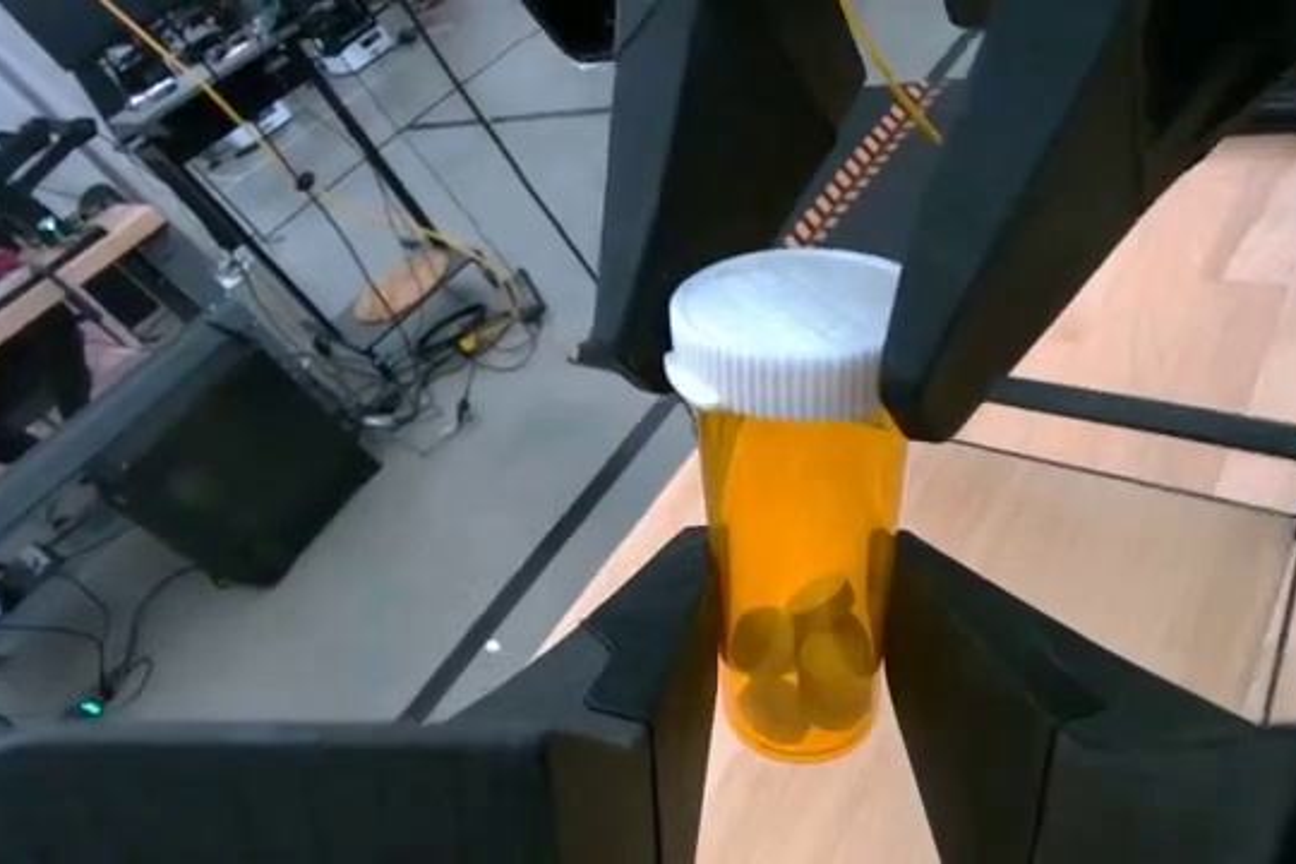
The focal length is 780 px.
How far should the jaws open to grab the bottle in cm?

Measured across, the bottle comes to 2.0 centimetres.

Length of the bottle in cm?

At full length, the bottle measures close to 6.1 centimetres.

